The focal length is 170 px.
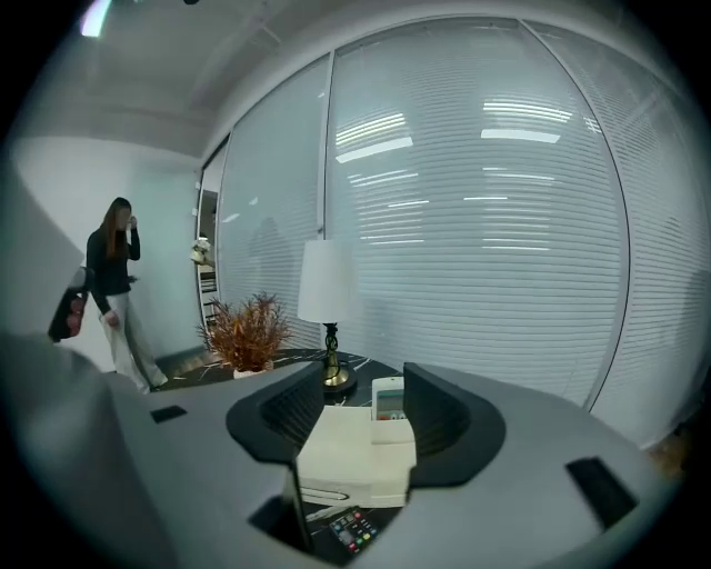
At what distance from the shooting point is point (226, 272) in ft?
3.286

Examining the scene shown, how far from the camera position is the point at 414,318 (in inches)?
18.67

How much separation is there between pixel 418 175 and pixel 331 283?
1.321 ft

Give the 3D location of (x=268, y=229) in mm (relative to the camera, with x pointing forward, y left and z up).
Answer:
(744, 439, 258)

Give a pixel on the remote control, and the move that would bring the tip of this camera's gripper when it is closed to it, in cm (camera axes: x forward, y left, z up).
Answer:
[388,399], offset (9.5, -4.9, -10.8)

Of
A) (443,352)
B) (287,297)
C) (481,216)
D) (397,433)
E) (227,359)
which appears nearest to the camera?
(397,433)

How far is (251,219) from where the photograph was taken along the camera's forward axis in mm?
806

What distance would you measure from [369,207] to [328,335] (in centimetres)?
40.3

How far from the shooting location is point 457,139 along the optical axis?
1.174 ft

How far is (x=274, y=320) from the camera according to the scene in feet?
1.167

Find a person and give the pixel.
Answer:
[111,289]

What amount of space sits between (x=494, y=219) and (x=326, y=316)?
479 mm

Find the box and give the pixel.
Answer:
(351, 450)

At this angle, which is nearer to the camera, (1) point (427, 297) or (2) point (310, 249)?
(2) point (310, 249)

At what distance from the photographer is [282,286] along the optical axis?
72.8 centimetres

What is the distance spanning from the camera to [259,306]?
31.9cm

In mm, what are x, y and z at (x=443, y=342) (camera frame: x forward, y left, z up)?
(437, -247, -175)

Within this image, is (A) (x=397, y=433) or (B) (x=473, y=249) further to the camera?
(B) (x=473, y=249)

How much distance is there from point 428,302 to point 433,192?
312 millimetres

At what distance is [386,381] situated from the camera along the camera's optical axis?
0.678ft
